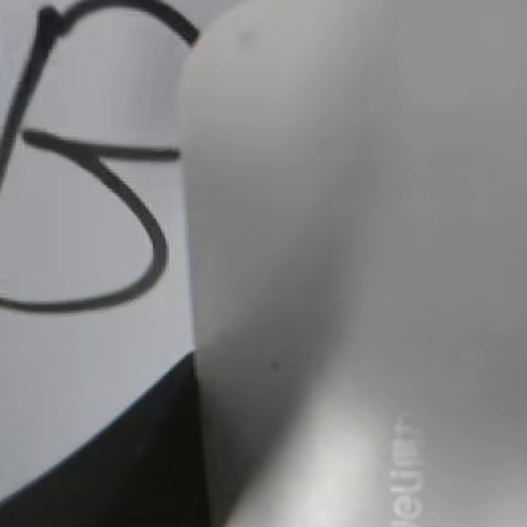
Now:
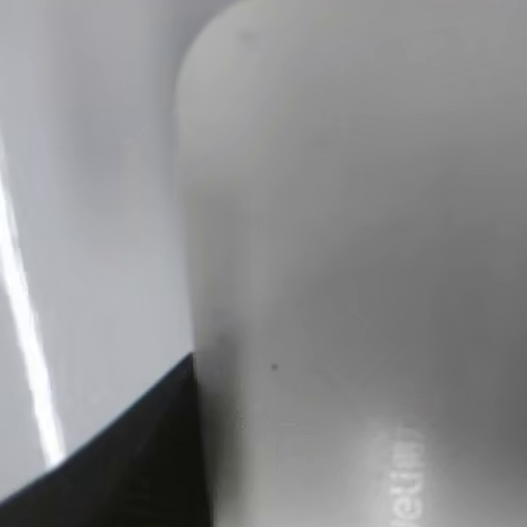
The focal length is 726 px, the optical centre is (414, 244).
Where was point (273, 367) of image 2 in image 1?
moved
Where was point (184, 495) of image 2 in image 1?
on the gripper
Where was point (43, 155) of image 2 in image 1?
out of view
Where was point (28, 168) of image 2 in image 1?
out of view
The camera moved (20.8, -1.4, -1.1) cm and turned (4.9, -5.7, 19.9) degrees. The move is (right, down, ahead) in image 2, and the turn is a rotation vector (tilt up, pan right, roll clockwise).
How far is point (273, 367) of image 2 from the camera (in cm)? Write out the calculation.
Match in image 1: it moved, so can't triangulate
Depth by eye ≈ 9.9 cm
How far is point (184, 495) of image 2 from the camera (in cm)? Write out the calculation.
Match in image 1: it moves with the camera, so can't triangulate
Depth by eye ≈ 9.8 cm
